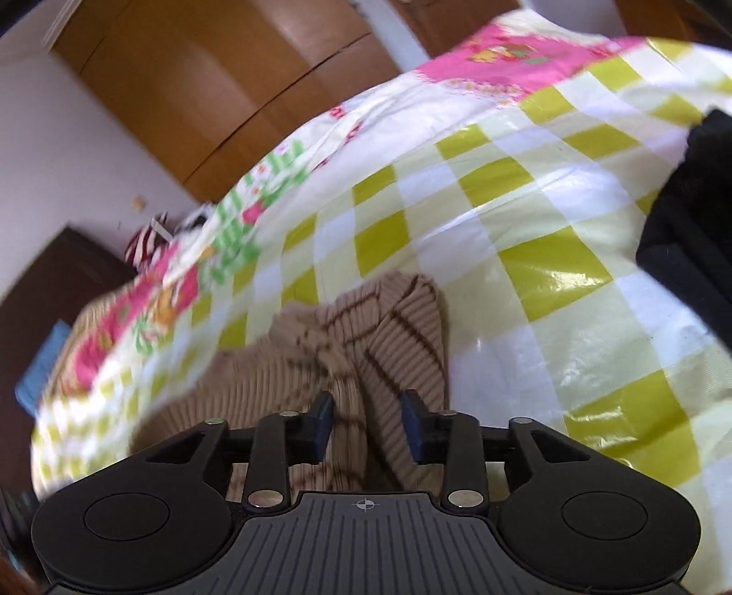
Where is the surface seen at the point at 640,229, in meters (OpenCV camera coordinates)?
(0.163, -0.051, 0.151)

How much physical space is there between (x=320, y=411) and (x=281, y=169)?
0.857 meters

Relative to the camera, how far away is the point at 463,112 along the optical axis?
1.137 ft

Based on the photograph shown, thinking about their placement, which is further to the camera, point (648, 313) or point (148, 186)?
point (148, 186)

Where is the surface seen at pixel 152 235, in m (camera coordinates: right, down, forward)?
(-1.085, -0.402, 1.441)

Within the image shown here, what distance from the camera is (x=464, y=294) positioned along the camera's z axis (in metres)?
0.203

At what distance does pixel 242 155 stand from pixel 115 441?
1.990m

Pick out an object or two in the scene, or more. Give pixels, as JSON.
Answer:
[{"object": "black folded cloth", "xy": [691, 247]}, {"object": "dark cabinet", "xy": [51, 293]}]

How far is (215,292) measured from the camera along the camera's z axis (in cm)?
49.2

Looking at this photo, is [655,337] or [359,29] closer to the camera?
[655,337]

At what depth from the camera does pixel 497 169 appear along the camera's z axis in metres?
0.257

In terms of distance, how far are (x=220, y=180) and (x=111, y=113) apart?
105.3 centimetres

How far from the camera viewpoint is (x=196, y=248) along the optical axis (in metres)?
0.837

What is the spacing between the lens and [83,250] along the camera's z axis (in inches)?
45.87

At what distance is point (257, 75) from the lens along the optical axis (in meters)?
1.581

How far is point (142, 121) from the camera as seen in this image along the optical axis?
1663 mm

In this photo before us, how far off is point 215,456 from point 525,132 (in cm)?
35.1

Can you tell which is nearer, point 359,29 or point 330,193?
point 330,193
